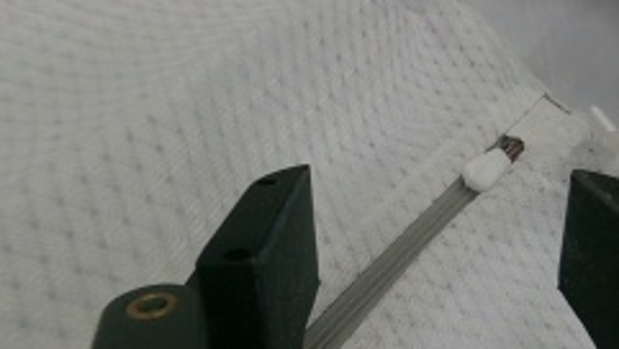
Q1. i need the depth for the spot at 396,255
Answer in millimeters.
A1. Estimated at 160 millimeters.

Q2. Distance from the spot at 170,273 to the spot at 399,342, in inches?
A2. My estimate is 2.4 inches.

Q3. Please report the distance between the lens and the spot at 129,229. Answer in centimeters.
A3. Close to 15.1 centimeters.

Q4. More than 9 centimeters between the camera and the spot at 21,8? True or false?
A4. true

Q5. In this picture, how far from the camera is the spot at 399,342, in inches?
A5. Maybe 5.8 inches.

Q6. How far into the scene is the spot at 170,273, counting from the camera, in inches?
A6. Roughly 5.8 inches.

